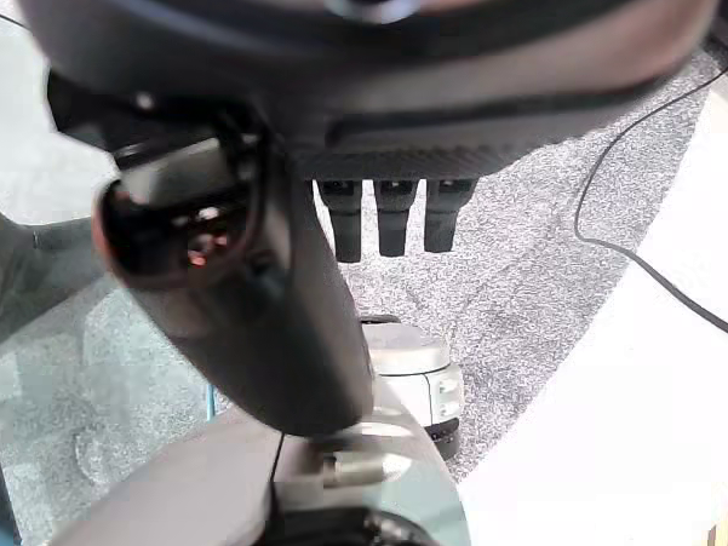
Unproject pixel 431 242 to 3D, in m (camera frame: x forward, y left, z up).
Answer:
(0.149, -0.028, 0.013)

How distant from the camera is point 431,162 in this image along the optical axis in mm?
72

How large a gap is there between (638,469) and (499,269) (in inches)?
13.56

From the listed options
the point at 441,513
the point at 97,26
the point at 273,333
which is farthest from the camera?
the point at 441,513

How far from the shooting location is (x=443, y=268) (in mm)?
694

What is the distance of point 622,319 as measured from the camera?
1.839ft

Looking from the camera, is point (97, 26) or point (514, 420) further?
point (514, 420)

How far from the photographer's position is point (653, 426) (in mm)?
483

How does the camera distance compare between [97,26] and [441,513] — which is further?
[441,513]

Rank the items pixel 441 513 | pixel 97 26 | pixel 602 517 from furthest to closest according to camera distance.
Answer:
1. pixel 602 517
2. pixel 441 513
3. pixel 97 26

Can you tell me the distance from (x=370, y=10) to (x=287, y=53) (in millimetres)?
11

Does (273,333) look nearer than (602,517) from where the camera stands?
Yes

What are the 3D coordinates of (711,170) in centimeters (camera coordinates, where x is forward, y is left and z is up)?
(60.6, -58.1, 17.2)

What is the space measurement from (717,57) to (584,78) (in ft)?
2.685

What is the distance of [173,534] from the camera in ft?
0.307

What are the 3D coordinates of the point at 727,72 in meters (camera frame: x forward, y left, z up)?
(0.583, -0.591, 0.327)

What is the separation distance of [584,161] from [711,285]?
0.958ft

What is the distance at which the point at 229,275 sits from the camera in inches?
2.27

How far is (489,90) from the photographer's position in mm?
50

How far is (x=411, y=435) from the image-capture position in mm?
127

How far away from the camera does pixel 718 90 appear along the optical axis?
652 mm

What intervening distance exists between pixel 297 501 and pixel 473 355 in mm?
552

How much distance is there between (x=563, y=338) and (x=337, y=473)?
576 millimetres
